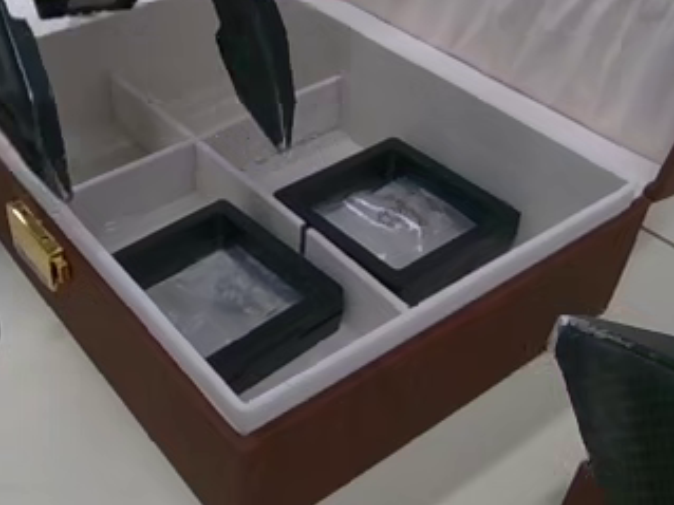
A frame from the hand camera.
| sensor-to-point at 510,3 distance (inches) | 13.4 |
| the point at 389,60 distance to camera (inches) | 14.0 |
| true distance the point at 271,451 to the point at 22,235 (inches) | 4.8 |
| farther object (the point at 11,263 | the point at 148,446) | point at 11,263 |
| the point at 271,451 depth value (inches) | 8.2 |
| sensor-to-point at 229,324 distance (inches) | 11.3 |
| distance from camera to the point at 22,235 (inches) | 10.7 |
